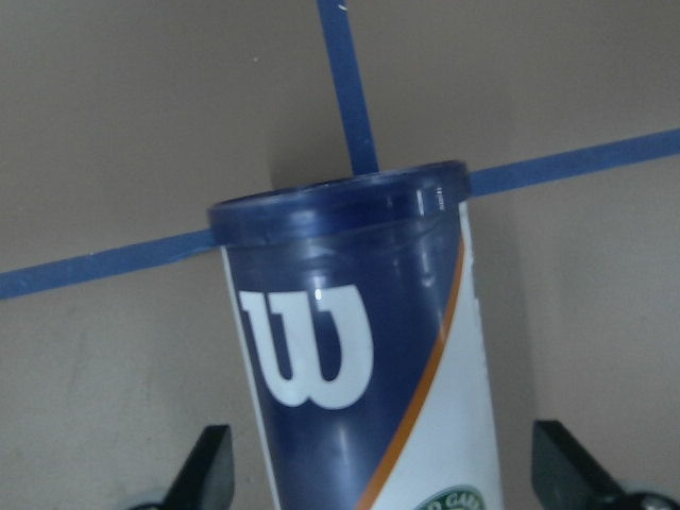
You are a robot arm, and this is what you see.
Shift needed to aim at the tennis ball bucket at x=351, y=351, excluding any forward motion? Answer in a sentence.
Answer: In the plane at right angles to the fingers, the tool must move to align with the tennis ball bucket at x=351, y=351 by 9 mm to the left and 35 mm up.
